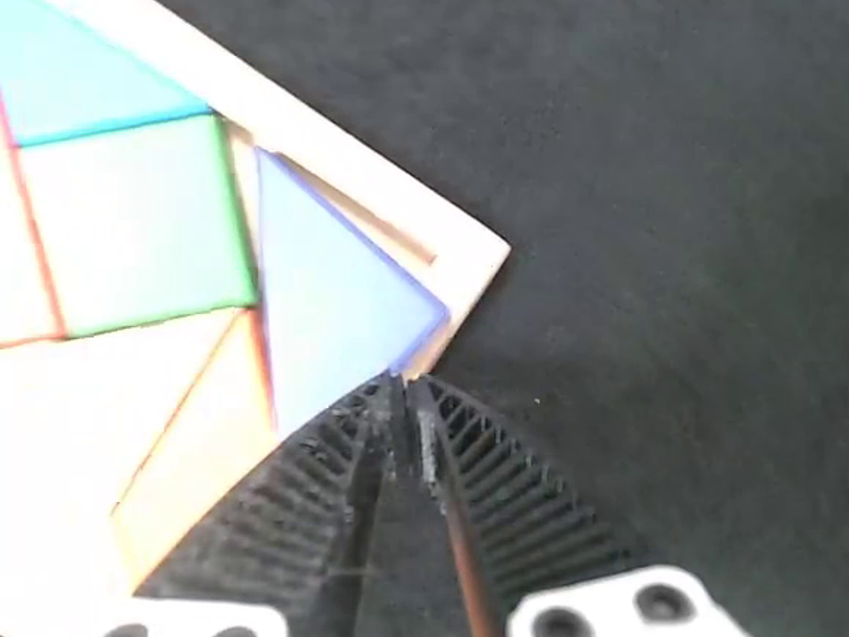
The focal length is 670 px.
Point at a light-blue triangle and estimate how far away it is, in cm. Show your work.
Pixel: (69, 85)
Opposite edges: (38, 142), (105, 40)
Apparent span = sqrt((105 - 38)^2 + (142 - 40)^2) = 122 px
True span: about 2.3 cm
Distance from the camera = focal length * true span / apparent span = 670 * 2.3 / 122 = 12.6 cm
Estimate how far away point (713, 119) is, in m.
0.142
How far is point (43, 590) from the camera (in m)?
0.140
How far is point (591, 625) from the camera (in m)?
0.074
